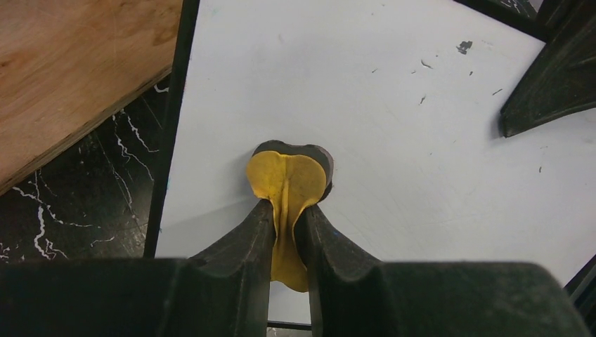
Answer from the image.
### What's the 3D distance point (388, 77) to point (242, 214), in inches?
3.8 in.

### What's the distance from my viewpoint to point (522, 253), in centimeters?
18.8 cm.

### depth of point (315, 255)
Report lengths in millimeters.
85 mm.

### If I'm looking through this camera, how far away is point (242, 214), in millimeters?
155 mm.

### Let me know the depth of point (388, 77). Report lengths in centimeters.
13.6 cm.

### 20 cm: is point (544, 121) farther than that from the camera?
No.

